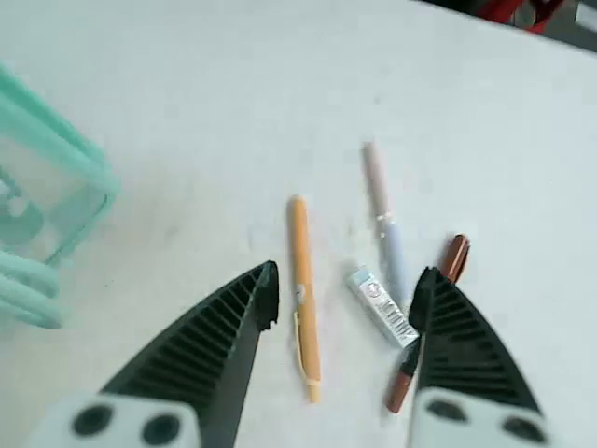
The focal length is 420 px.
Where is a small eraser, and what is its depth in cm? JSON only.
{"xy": [381, 308], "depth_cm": 29.8}
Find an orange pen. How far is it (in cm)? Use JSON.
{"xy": [303, 289], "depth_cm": 30.1}
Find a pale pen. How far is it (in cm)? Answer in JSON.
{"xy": [382, 219], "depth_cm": 33.5}
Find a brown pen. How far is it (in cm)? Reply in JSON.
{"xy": [454, 259], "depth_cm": 32.9}
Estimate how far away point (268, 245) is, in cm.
31.5
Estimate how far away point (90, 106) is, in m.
0.327
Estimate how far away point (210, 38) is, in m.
0.366
